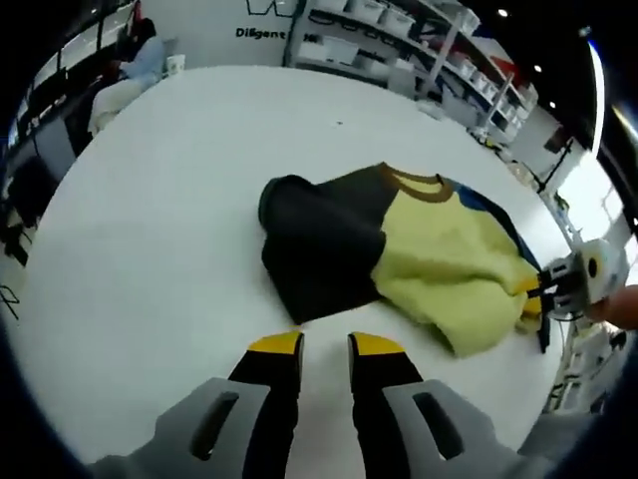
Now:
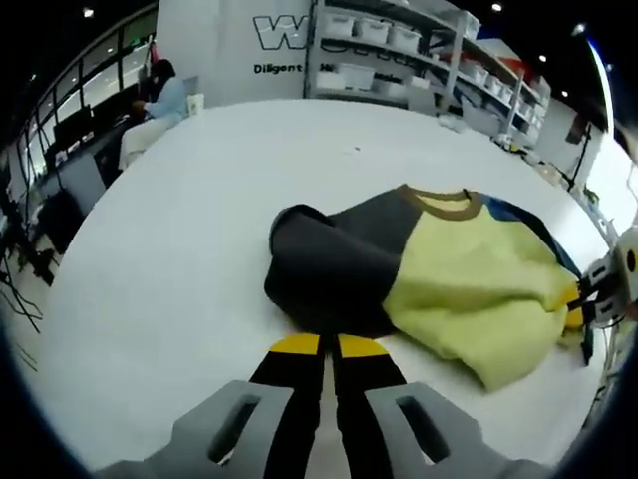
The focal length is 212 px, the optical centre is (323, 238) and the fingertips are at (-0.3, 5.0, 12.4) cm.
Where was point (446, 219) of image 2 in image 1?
[420, 199]
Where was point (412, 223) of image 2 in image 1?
[389, 199]
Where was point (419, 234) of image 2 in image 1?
[396, 210]
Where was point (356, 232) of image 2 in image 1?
[343, 204]
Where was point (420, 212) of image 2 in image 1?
[396, 190]
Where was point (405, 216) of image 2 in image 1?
[384, 192]
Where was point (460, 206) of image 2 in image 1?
[433, 189]
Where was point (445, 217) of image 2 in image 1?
[419, 197]
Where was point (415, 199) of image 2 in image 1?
[392, 177]
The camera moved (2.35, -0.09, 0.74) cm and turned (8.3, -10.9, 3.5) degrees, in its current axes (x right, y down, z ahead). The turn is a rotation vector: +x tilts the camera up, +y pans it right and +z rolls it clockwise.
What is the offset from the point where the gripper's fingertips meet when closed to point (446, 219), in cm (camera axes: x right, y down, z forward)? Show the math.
In image 1: (420, 199)
Lens distortion: too large to triangulate
Depth by eye ~ 21.4 cm
Right of the camera ~ 14.1 cm
Down from the camera ~ -2.3 cm
Offset = (right, down, depth) - fingertips = (14.1, -2.3, 21.4) - (-0.3, 5.0, 12.4) = (14.4, -7.3, 9.0) cm
Between the fingers? no
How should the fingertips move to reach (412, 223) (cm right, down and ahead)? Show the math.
In image 1: (389, 199)
Lens distortion: small
Without the rotation = (389, 199) rotated by (-8.3, 10.9, -3.5) degrees = (433, 223)
Parallax in x = 433 - 412 = 21 px
Pixels from centre = 433 - 323 = 110 px
Depth = (focal length * move right - pixels from centre * move ahead) / parallax = (212 * 2.35 - 110 * 0.74) / 21 = (498.2 - 81.4) / 21 = 416.8 / 21 = 19.8 cm
Right of the camera ~ 8.9 cm
Down from the camera ~ -1.6 cm
Offset = (right, down, depth) - fingertips = (8.9, -1.6, 19.8) - (-0.3, 5.0, 12.4) = (9.2, -6.6, 7.4) cm
Between the fingers? no
